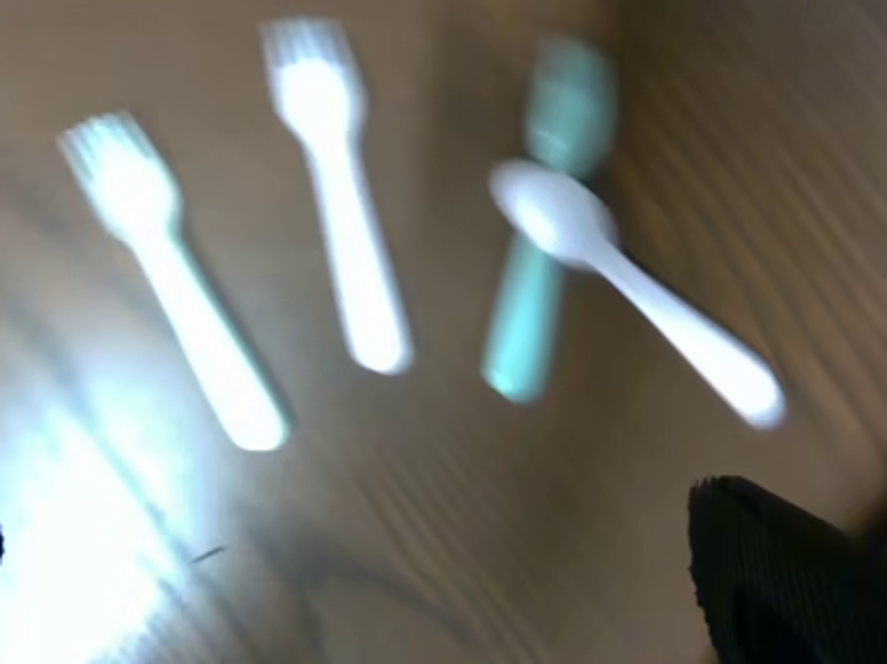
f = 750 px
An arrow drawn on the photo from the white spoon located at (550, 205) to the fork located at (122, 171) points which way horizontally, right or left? left
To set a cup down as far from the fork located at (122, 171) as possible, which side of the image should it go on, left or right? right
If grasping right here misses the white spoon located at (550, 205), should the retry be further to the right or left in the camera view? right
